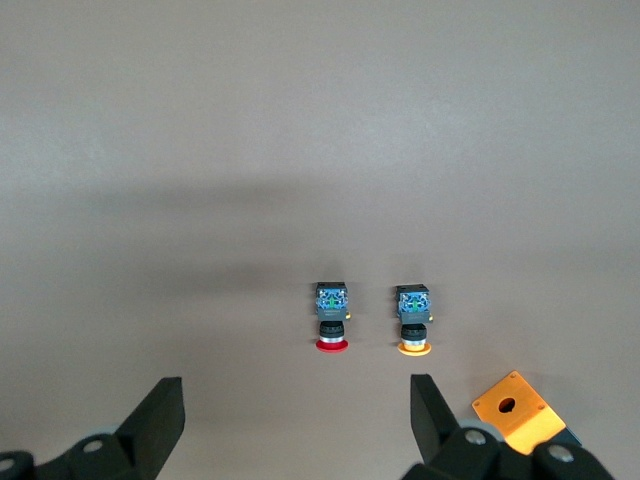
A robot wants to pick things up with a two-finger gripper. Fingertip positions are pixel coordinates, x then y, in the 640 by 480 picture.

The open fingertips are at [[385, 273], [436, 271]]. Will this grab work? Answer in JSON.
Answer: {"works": false, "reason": "misses"}

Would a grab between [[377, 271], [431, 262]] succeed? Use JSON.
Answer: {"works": false, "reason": "misses"}

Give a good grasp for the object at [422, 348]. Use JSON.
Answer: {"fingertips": [[387, 317], [437, 314]]}

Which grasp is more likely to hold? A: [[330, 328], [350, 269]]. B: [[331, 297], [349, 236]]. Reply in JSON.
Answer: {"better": "A", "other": "finger_hits_object"}

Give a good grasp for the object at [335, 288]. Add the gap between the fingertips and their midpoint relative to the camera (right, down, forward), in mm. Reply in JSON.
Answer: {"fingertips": [[308, 299], [354, 298]], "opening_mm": 54, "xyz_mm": [11, 68, 455]}

